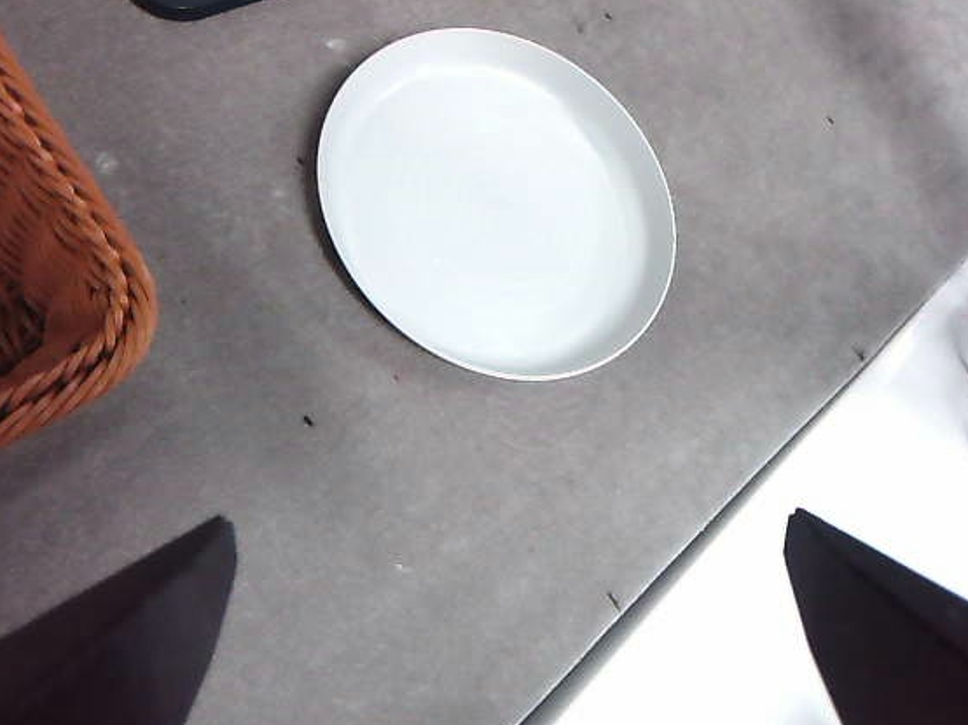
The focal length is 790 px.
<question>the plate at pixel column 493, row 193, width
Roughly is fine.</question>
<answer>0.19 m</answer>
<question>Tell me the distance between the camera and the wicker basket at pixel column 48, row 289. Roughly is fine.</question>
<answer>0.29 m</answer>
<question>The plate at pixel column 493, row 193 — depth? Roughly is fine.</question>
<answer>0.40 m</answer>
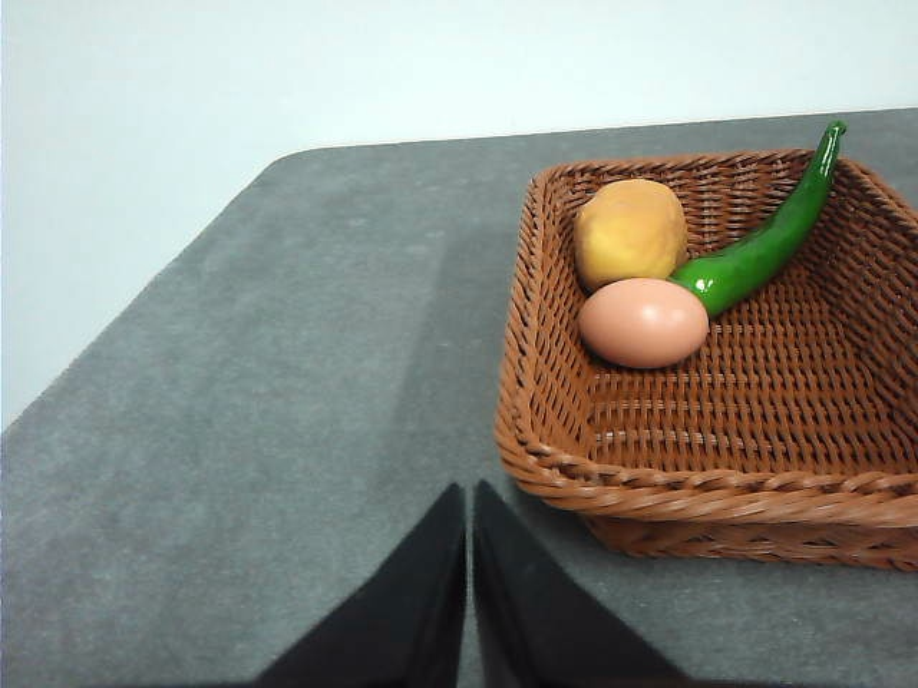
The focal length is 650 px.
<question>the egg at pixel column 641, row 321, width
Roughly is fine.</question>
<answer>0.06 m</answer>
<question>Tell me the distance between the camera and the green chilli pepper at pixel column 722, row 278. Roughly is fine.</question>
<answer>0.33 m</answer>
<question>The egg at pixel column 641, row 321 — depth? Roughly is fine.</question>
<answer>0.30 m</answer>
